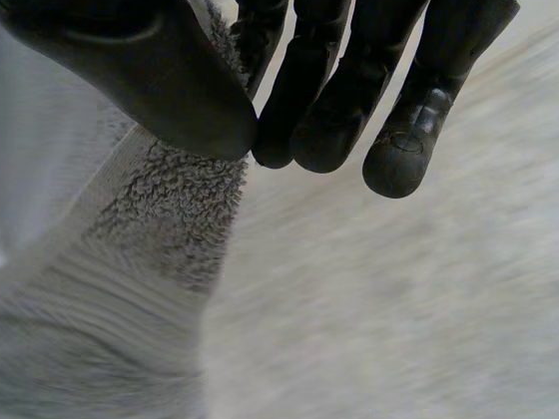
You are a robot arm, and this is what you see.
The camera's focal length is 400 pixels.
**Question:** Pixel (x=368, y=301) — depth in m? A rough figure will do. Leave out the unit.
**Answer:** 0.53

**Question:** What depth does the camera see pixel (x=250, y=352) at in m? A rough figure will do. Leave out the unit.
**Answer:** 0.57

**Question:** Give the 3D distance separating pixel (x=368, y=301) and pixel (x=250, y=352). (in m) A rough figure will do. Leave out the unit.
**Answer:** 0.19

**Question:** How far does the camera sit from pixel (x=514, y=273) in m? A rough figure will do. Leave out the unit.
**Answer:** 0.47

